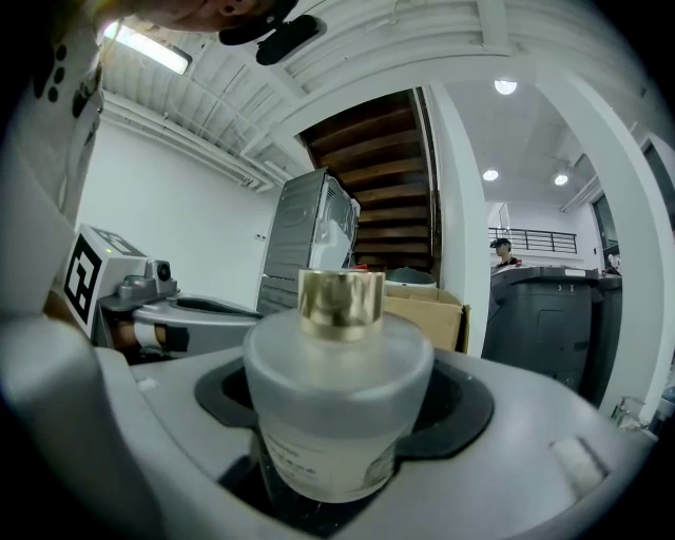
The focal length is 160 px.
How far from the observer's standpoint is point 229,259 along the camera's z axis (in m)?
2.17

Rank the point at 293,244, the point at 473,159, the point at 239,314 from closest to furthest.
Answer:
the point at 239,314 → the point at 473,159 → the point at 293,244

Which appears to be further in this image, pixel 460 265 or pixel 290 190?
pixel 290 190

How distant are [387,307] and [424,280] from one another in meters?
1.00

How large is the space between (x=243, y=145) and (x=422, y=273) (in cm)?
276.4

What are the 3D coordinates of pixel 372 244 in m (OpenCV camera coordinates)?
(0.499, -0.363, 2.402)

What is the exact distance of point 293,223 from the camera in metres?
1.09

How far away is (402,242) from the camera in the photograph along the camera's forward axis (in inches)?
85.11

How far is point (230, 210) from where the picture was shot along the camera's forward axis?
210.1cm

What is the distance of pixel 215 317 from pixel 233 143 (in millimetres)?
2801

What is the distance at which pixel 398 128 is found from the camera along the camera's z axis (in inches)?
46.26

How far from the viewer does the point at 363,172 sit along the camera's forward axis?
1.63m

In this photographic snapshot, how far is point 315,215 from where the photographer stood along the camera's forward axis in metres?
0.99

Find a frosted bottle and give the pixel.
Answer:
(338, 423)

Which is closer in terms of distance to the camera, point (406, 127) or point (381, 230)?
point (406, 127)

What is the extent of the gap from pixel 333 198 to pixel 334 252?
39.7 centimetres

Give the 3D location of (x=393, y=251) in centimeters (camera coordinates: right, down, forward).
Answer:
(76.9, -23.4, 222.1)

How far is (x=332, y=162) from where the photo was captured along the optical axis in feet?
5.31
